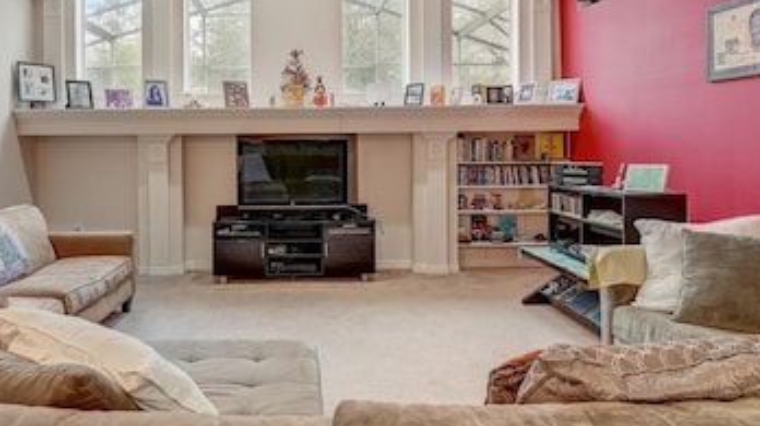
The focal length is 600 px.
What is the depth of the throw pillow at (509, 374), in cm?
130.8
